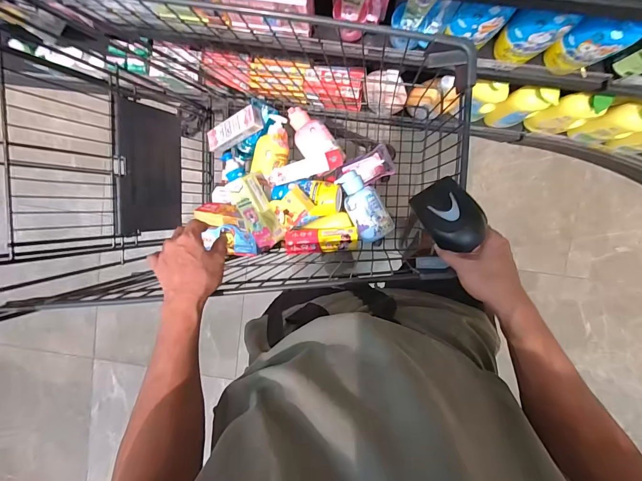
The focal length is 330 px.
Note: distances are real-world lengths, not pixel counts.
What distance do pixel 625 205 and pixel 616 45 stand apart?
0.811 metres

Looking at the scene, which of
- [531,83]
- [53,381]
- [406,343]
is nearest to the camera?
[406,343]

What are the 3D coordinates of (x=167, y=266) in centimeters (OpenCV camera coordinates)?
(-20.5, 3.5, 44.1)

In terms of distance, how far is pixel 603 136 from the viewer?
3.112 ft

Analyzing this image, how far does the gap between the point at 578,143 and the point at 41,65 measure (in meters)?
1.351

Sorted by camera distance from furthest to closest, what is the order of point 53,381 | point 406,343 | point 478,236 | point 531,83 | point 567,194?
point 53,381, point 567,194, point 531,83, point 478,236, point 406,343

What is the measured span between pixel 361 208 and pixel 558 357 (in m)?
0.451

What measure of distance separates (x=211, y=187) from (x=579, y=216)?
1.263 metres

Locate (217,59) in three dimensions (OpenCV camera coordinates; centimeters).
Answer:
(-30.5, -53.6, 98.0)

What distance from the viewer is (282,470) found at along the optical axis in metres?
0.250

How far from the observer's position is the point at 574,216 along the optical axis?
1.202m

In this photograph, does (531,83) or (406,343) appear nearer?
(406,343)

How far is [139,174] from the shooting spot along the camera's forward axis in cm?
66.3

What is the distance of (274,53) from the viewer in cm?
97.5

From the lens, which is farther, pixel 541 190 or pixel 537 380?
pixel 541 190

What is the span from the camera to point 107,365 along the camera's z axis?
4.319 feet

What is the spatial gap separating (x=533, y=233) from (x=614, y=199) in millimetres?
273

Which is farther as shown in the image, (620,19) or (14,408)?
(14,408)

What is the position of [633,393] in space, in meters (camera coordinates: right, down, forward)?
(1.234, 0.604, 1.310)

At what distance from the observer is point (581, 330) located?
1241 millimetres

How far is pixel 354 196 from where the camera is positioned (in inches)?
28.60

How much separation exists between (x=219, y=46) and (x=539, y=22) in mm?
799

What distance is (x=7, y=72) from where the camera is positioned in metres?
0.463
